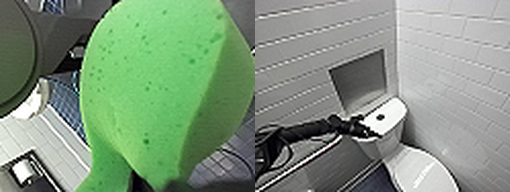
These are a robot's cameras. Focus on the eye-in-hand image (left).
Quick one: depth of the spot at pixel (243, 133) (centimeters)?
67.6 centimeters.
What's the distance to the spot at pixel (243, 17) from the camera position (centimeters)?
37.8 centimeters.
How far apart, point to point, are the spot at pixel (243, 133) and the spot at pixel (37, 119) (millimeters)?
1195 millimeters.
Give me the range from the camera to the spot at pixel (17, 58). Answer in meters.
0.154 meters.
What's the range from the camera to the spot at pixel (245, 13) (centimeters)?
37.5 centimeters.
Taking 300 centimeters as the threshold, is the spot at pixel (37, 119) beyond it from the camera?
No.
